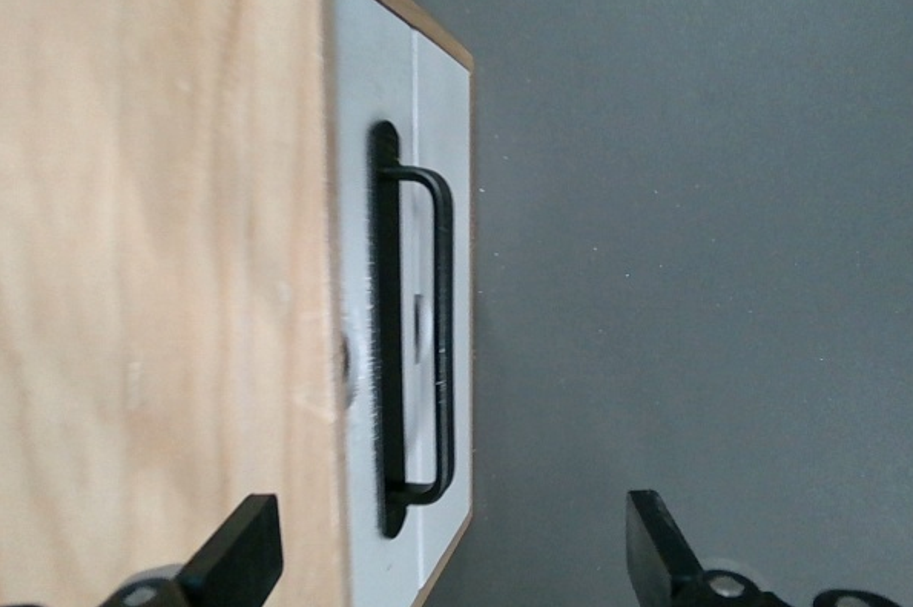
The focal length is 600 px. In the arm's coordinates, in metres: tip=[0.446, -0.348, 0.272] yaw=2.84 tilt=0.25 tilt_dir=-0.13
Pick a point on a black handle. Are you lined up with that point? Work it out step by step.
Black handle: at (444, 331)
Spot straight below the gripper: (572, 342)
Error right in the image ~ -0.041 m
Error up in the image ~ 0.035 m
Image right, in the arm's axes = (cos(yaw), sin(yaw)) = (cos(2.84), sin(2.84)) = (-0.955, 0.297)
Image up, in the arm's axes = (-sin(yaw), cos(yaw)) = (-0.297, -0.955)
Move = error right * image right + error up * image up = -0.041 * (-0.955, 0.297) + 0.035 * (-0.297, -0.955) = (0.029, -0.046) m
Target = tip + move = (0.446, -0.348) + (0.029, -0.046) = (0.475, -0.394) m
Length of the move = sqrt(0.029**2 + (-0.046)**2) = 0.054 m
Lined up (within 0.02 m)? 0.054 >= 0.02, so no
